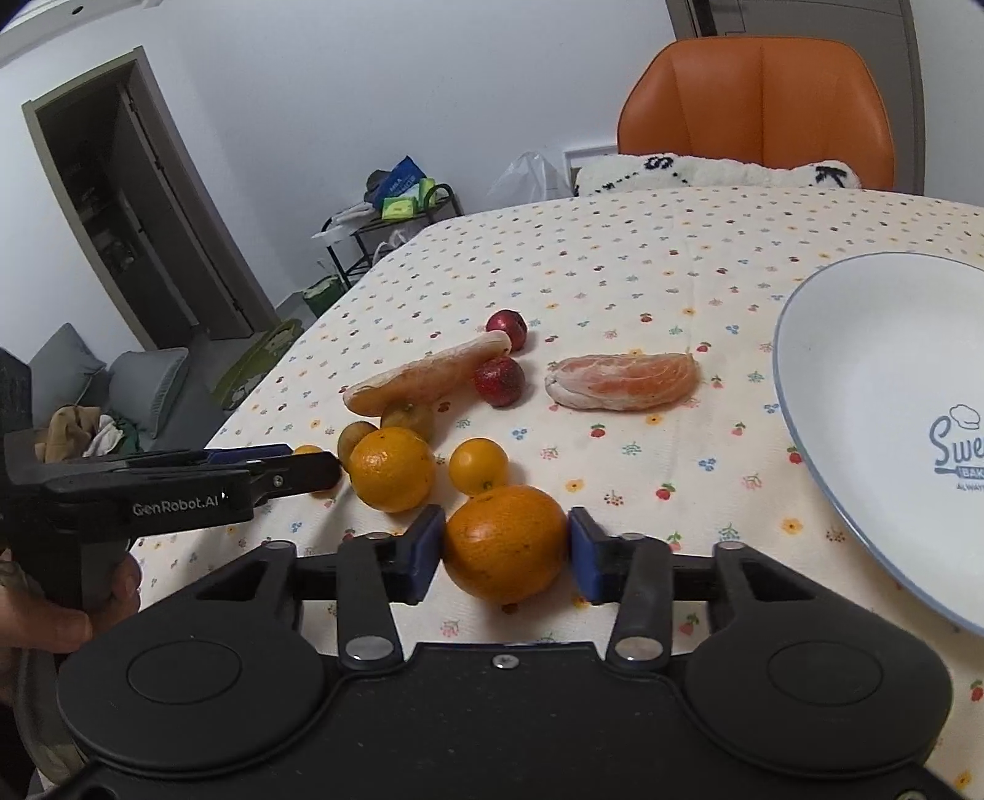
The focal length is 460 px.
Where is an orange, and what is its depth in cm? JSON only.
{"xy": [507, 537], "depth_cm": 13.3}
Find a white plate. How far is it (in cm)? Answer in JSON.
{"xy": [879, 340], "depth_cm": 16.5}
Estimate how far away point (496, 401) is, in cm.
23.0
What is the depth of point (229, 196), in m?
2.07
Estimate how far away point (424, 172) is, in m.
1.74
